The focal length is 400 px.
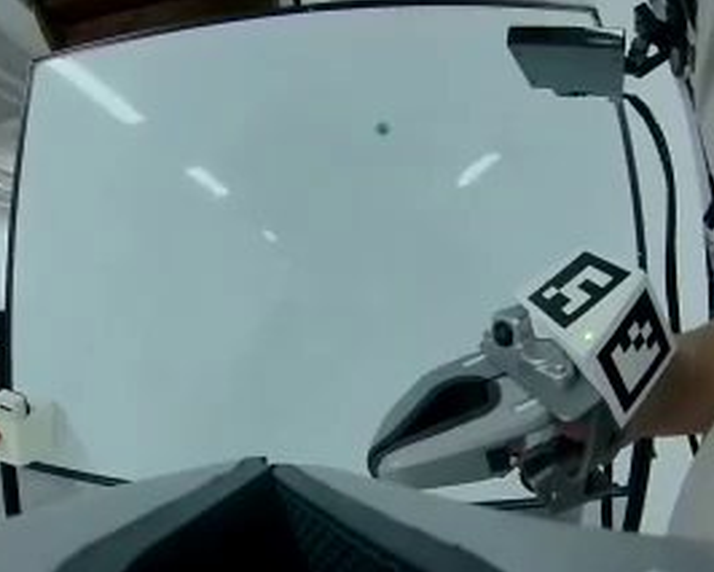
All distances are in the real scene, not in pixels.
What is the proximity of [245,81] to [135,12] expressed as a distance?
1.654 m

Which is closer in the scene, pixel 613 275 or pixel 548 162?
pixel 613 275

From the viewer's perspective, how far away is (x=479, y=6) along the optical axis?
669 millimetres

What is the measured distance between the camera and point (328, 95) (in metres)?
0.657

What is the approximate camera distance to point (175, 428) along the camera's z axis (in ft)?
2.079

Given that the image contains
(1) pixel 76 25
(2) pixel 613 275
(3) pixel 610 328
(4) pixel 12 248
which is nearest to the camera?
(3) pixel 610 328

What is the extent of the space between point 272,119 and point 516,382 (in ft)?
1.916

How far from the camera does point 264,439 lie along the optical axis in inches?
25.17

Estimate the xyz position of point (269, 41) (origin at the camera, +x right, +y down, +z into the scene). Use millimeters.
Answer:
(-143, -449, 656)

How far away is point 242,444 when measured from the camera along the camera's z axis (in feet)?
2.092

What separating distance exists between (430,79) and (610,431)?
0.618 m

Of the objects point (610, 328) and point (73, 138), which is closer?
point (610, 328)

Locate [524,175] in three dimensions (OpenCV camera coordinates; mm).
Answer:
(285, -180, 666)

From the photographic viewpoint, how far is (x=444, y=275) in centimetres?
65.7

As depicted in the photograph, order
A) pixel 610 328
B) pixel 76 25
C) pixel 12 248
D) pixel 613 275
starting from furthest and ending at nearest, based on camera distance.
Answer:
pixel 76 25, pixel 12 248, pixel 613 275, pixel 610 328

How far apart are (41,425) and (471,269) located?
81.7cm

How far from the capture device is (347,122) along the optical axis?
0.657 m

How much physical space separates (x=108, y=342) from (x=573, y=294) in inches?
27.50

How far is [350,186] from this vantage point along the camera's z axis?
65.5 centimetres

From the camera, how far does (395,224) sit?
656 mm

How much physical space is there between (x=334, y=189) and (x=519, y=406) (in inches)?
19.57

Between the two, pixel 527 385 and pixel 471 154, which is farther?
pixel 471 154

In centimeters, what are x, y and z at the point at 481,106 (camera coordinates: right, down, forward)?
(22.2, -30.3, 66.6)
